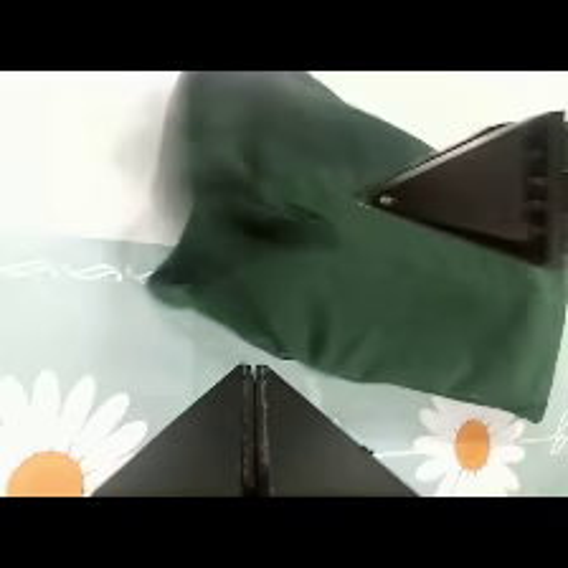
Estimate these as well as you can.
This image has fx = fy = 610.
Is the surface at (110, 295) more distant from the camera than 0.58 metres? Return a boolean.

False

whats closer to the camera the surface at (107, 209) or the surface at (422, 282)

surface at (107, 209)

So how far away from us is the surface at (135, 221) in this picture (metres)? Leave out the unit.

0.346

